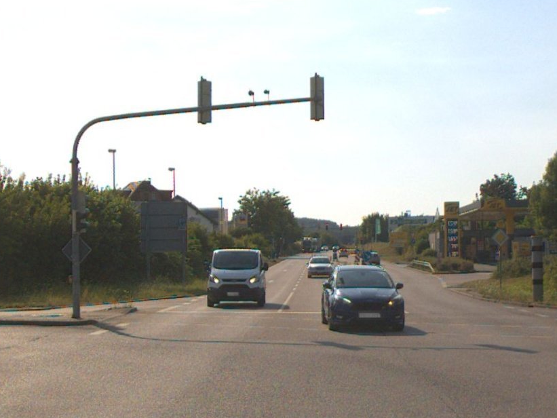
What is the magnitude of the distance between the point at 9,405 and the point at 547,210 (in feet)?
195

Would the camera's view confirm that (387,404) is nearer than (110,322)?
Yes

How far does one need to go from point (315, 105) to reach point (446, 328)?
750 cm

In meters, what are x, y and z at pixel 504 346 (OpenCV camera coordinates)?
(4.34, 2.51, 20.74)

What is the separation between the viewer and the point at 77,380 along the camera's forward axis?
14.7 metres

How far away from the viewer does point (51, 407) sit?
11.9 metres

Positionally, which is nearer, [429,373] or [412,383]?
[412,383]

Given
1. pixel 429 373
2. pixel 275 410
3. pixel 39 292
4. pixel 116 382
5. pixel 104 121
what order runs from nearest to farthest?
pixel 275 410, pixel 116 382, pixel 429 373, pixel 104 121, pixel 39 292

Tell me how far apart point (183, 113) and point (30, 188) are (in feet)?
88.2

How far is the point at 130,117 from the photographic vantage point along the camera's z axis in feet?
102

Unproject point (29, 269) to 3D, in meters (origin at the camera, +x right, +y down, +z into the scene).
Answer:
(-11.28, 2.61, 50.32)

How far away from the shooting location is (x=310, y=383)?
14348 mm

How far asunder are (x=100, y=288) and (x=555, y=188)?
104ft

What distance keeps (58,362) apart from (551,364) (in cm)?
779

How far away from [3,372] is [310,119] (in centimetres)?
1577

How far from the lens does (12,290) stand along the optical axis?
48374 mm

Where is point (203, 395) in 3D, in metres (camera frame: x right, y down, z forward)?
(-0.89, 2.12, 13.01)

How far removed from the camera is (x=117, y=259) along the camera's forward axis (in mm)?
55869

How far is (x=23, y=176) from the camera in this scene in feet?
165

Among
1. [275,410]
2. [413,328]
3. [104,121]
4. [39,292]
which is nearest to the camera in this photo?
[275,410]

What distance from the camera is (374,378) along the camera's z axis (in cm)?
1507

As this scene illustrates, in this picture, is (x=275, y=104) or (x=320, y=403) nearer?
(x=320, y=403)

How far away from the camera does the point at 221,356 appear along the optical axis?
18.5m
